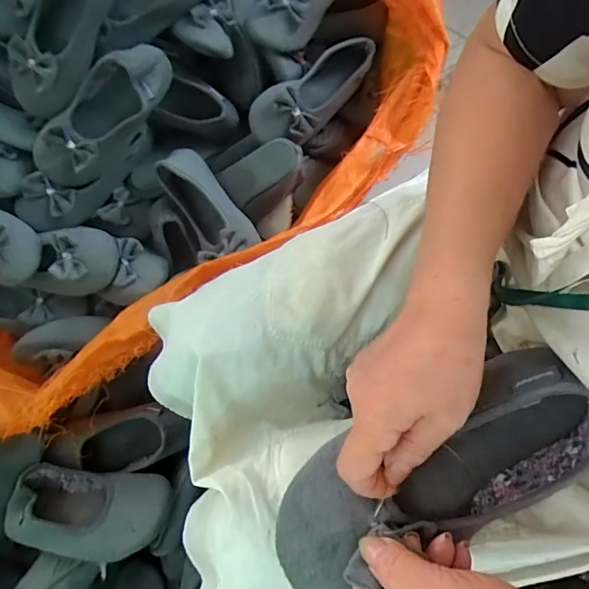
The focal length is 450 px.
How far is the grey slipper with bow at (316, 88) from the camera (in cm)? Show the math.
Edges: (251, 131), (375, 48)
Real span across the line of sight ≈ 23.5 cm
Span in pixels = √((375 − 251)² + (131 − 48)²) = 149 px
Distance = focal length × real span / span in pixels = 450 × 23.5 / 149 = 71.0 cm
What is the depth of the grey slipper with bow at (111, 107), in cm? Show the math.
Edges: (158, 48), (50, 181)
Real span across the line of sight ≈ 24.8 cm
Span in pixels = √((158 − 50)² + (181 − 48)²) = 171 px
Distance = focal length × real span / span in pixels = 450 × 24.8 / 171 = 65.3 cm
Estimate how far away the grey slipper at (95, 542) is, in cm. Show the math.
Edges: (7, 507), (166, 522)
Real span across the line of sight ≈ 20.1 cm
Span in pixels = √((166 − 7)² + (522 − 507)²) = 160 px
Distance = focal length × real span / span in pixels = 450 × 20.1 / 160 = 56.5 cm
